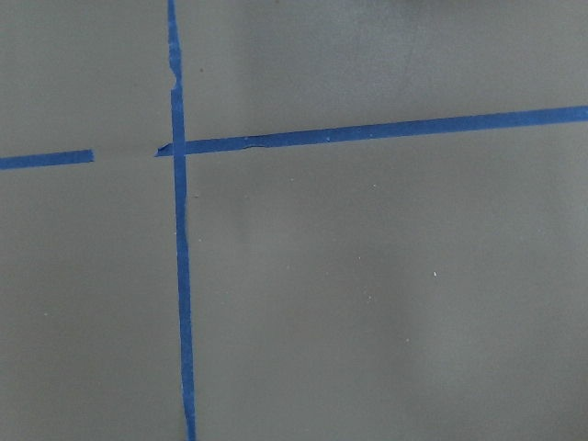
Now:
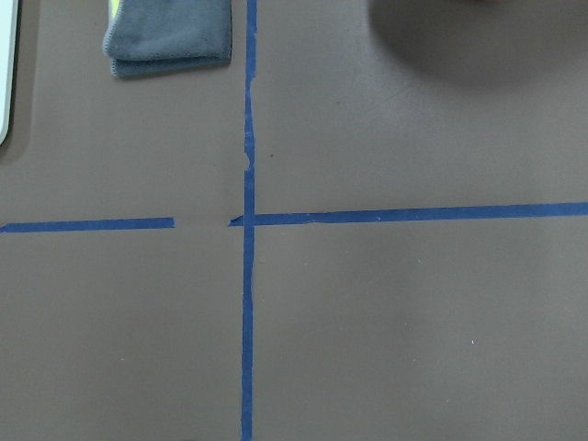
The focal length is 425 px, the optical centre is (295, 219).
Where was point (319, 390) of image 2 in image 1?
[265, 337]
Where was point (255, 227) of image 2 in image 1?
[187, 156]
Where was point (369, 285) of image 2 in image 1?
[319, 216]
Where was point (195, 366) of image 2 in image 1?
[127, 317]
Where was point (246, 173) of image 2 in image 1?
[173, 92]
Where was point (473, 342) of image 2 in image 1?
[436, 274]
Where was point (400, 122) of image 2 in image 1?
[350, 22]
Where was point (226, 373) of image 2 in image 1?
[162, 323]
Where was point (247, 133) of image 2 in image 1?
[172, 44]
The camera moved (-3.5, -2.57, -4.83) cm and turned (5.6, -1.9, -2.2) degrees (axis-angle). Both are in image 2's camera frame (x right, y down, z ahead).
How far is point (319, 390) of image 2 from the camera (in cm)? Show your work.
Match in image 1: (265, 337)
Lens distortion: small
Corrected for the turn = (265, 337) rotated by (-5.6, 1.9, 2.2) degrees = (273, 382)
Parallax in x = 273 - 319 = -46 px
Pixels from centre = 273 - 295 = -22 px
Depth = (focal length * move right - pixels from centre * move ahead) / parallax = (425 * (-3.5) - (-22) * (-4.83)) / (-46) = (-1487.5 - 106.26) / (-46) = -1593.76 / (-46) = 34.6 cm
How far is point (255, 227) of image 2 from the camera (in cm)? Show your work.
Match in image 1: (187, 156)
Lens distortion: small
Corrected for the turn = (187, 156) rotated by (-5.6, 1.9, 2.2) degrees = (205, 195)
Parallax in x = 205 - 255 = -50 px
Pixels from centre = 205 - 295 = -90 px
Depth = (focal length * move right - pixels from centre * move ahead) / parallax = (425 * (-3.5) - (-90) * (-4.83)) / (-50) = (-1487.5 - 434.7) / (-50) = -1922.2 / (-50) = 38.4 cm
